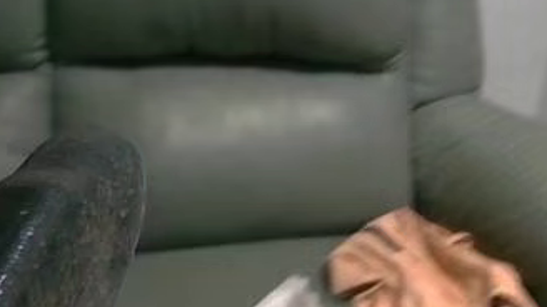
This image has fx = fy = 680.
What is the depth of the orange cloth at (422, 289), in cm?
78.4
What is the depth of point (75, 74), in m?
0.88
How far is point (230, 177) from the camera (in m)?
0.88
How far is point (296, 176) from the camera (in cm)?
90.8
